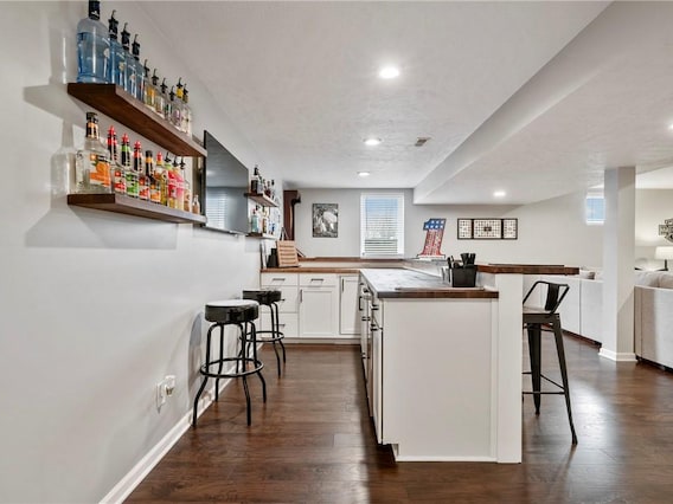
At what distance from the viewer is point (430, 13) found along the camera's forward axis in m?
1.80

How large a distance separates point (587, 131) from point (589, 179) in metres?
2.14

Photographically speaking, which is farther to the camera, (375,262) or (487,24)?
(375,262)

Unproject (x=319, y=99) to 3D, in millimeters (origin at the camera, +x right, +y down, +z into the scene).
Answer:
(-123, -1103, 2818)

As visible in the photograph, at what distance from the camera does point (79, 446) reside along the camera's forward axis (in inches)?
55.4

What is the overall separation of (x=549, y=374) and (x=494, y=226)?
3963mm

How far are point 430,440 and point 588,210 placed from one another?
21.8 feet

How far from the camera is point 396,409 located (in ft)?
6.60

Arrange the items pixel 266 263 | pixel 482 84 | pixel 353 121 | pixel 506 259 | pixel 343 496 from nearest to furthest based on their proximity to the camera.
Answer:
pixel 343 496 → pixel 482 84 → pixel 353 121 → pixel 266 263 → pixel 506 259

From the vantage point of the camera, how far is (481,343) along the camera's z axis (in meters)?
2.00

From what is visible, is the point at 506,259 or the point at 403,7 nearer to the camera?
the point at 403,7

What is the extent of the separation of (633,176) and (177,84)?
4376mm

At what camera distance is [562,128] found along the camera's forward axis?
2.66 m

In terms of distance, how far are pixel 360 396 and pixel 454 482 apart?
1.14 meters

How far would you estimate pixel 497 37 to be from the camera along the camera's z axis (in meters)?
1.98

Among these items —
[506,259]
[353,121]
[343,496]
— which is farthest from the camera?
[506,259]

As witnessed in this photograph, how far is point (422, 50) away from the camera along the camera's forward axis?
2.11 m

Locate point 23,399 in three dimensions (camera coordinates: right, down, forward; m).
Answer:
(-0.93, 0.44, 1.16)

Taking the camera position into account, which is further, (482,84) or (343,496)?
(482,84)

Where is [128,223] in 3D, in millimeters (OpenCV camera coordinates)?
(-911, -127, 1715)

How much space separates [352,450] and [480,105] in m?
2.52

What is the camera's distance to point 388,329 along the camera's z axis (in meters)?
2.02

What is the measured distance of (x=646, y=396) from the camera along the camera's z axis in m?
2.91
